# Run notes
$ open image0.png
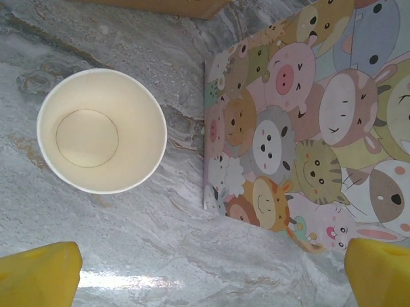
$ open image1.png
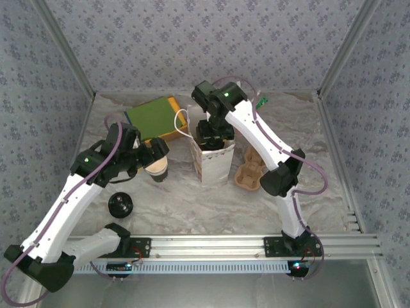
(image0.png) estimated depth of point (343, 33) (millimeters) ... 188
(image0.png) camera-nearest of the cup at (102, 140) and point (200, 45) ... cup at (102, 140)
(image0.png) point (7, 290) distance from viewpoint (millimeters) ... 62
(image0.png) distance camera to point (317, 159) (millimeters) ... 204
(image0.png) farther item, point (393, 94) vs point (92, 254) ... point (92, 254)
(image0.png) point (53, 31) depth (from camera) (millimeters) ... 281
